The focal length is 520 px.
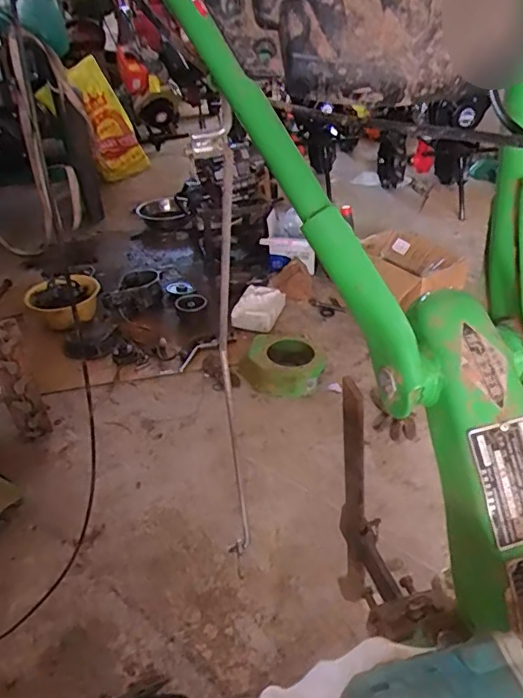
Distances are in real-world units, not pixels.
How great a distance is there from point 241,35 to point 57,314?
117.4cm

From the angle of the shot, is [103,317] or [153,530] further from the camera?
[103,317]

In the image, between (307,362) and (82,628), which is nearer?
(82,628)

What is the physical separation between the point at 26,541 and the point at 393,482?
78.2 centimetres

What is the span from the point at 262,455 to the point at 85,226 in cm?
108.8

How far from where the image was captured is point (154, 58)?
215.7cm

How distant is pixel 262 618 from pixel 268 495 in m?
0.248

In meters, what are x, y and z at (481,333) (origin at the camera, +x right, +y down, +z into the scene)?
(0.166, -0.012, 0.390)

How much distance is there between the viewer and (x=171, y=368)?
4.536ft

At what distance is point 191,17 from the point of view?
0.410 m

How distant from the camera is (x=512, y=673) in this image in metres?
0.239

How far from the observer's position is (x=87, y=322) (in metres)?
1.468

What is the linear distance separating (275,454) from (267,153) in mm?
886

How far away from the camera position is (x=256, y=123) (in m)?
0.414

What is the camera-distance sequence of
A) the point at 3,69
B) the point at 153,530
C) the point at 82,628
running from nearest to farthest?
the point at 82,628, the point at 153,530, the point at 3,69

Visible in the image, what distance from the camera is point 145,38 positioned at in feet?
7.334

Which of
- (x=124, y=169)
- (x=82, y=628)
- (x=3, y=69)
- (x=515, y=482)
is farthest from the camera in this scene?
(x=124, y=169)

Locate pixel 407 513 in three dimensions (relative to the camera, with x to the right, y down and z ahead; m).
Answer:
(0.316, 0.355, 1.115)

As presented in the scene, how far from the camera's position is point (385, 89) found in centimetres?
39.2

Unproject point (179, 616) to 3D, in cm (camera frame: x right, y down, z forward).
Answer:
(-14.8, 48.3, 93.2)

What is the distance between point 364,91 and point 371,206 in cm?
185.2

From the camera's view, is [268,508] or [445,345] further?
[268,508]

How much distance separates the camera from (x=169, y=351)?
1422 mm
